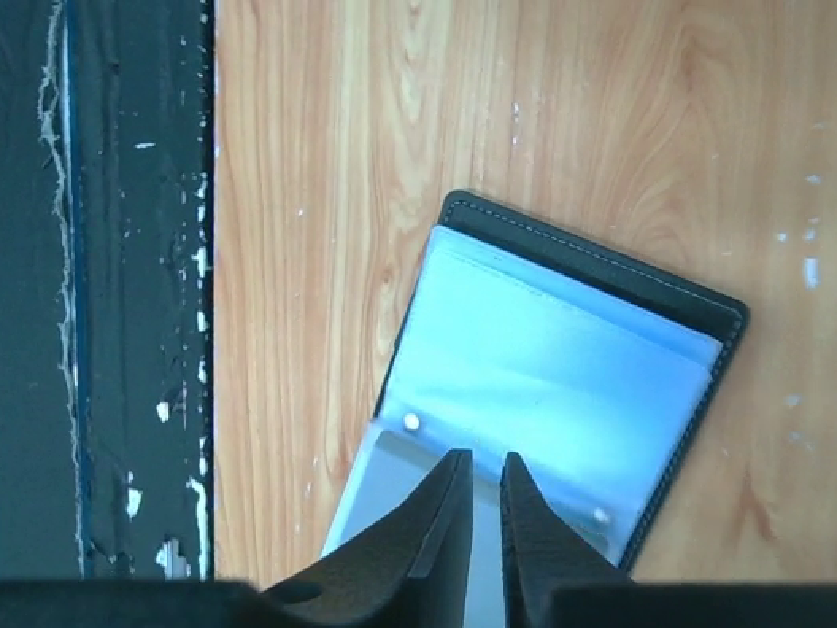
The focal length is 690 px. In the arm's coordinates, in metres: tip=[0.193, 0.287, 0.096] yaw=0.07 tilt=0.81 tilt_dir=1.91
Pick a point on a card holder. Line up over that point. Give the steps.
Card holder: pixel (564, 348)
Going straight down, the gripper lands at: (553, 416)
Error right in the image: about 0.004 m
Error up in the image: about 0.022 m
Image right, in the arm's axes = (cos(yaw), sin(yaw)) = (cos(0.07), sin(0.07)) = (0.998, 0.070)
Image up, in the arm's axes = (-sin(yaw), cos(yaw)) = (-0.070, 0.998)
Move = error right * image right + error up * image up = 0.004 * (0.998, 0.070) + 0.022 * (-0.070, 0.998) = (0.002, 0.022) m
New position = tip + move = (0.193, 0.287) + (0.002, 0.022) = (0.195, 0.309) m
Length of the move = sqrt(0.002^2 + 0.022^2) = 0.022 m
Lined up before moving (within 0.02 m)? 0.022 >= 0.02, so no
